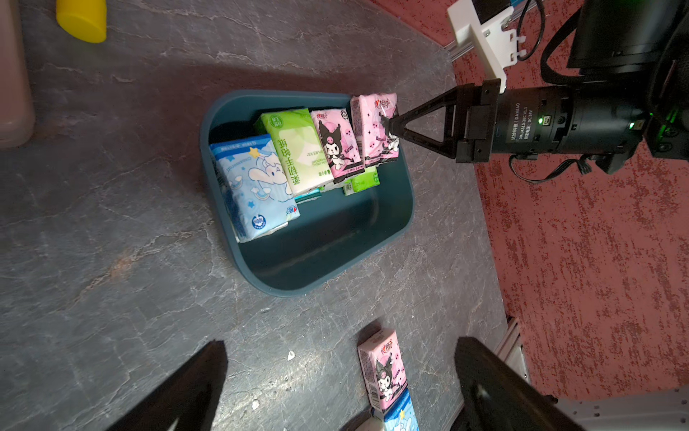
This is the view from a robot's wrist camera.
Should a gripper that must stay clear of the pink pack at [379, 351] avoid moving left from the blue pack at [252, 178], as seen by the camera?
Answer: no
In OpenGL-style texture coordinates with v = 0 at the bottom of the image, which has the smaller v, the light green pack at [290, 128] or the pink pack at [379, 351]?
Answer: the pink pack
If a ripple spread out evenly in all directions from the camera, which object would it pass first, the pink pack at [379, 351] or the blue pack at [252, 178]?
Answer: the blue pack
